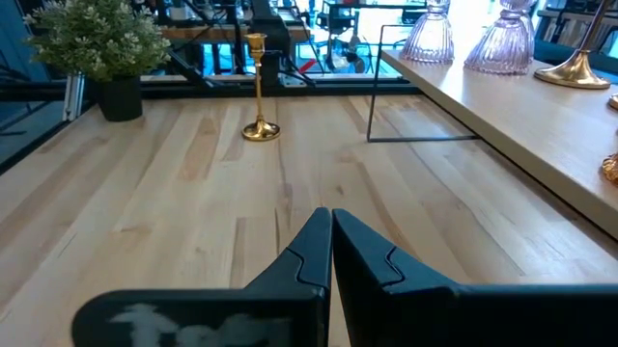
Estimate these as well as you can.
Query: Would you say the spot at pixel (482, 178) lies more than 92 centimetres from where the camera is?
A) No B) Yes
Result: A)
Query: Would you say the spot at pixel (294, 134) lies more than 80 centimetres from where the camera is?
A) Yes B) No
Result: B)
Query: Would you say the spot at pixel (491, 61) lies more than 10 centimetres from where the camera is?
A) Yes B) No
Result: A)
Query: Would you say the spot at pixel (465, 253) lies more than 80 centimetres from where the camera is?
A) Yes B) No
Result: B)
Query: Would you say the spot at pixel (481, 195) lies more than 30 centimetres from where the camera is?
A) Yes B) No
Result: A)
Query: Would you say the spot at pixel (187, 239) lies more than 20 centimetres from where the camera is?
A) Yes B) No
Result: A)
